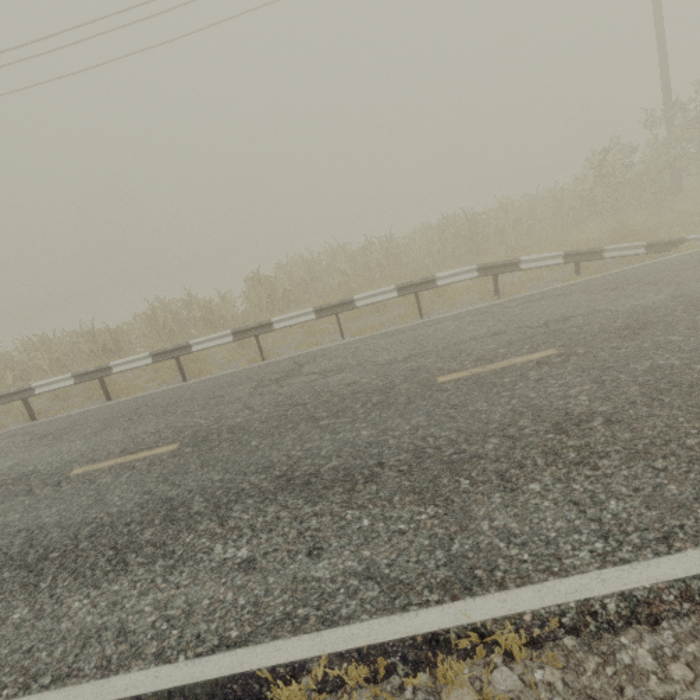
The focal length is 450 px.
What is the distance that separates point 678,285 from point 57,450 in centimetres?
1140

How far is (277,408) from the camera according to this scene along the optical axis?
286 inches

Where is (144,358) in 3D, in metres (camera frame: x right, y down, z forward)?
(-5.00, 0.18, 10.44)

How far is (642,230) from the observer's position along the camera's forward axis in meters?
12.4

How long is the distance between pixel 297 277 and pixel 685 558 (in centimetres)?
1476

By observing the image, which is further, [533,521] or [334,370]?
[334,370]

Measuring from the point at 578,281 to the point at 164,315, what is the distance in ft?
40.8

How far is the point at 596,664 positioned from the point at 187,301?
643 inches

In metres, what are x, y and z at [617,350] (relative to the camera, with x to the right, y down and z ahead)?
(3.59, -0.03, 6.33)

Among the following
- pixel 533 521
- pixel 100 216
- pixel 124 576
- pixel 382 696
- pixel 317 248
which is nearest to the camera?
pixel 382 696

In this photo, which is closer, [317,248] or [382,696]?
[382,696]

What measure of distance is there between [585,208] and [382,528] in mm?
16316

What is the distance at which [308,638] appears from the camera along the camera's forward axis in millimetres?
3460

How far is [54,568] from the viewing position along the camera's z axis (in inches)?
189

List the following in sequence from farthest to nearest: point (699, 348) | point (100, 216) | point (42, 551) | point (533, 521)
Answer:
point (100, 216) → point (699, 348) → point (42, 551) → point (533, 521)

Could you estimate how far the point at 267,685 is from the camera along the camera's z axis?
3.27 m

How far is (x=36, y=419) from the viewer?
10931mm

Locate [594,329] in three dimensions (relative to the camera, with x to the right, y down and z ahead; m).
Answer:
(3.74, -0.35, 7.17)

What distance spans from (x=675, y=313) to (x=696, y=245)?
5.27 metres

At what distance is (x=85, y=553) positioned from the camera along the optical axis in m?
4.91

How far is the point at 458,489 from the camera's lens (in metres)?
4.52

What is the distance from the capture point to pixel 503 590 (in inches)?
137

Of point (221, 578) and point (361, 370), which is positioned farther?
point (361, 370)
